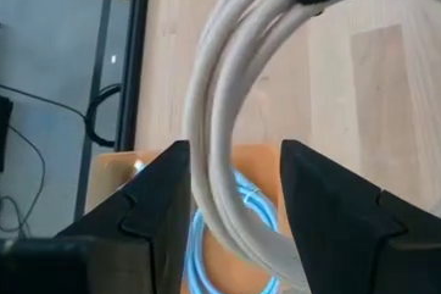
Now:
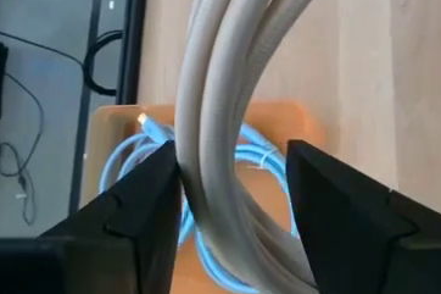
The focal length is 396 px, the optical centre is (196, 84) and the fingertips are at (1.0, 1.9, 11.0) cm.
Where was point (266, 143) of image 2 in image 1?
[249, 184]
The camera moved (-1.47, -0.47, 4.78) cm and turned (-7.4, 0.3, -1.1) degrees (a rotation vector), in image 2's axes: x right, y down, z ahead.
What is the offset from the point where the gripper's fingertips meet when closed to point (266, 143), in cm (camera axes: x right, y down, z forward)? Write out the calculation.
In image 1: (249, 184)
Lens distortion: small
Without the rotation = (249, 184) rotated by (7.4, -0.3, 1.1) degrees = (244, 132)
Shift in x = 244 - 266 = -22 px
Pixels from centre = 244 - 196 = 48 px
Depth = (focal length * move right - pixels from centre * move ahead) / shift = (396 * (-1.47) - 48 * 4.78) / (-22) = (-582.12 - 229.44) / (-22) = -811.56 / (-22) = 36.9 cm
Right of the camera = (x - centre x) * depth / focal length = (266 - 196) * 36.9 / 396 = 6.5 cm
Down from the camera = (y - centre y) * depth / focal length = (143 - 84) * 36.9 / 396 = 5.5 cm
From the fingertips = (right, down, depth) - fingertips = (6.5, 5.5, 36.9) - (1.0, 1.9, 11.0) = (5.5, 3.6, 25.9) cm
Is that point where the fingertips would close? no
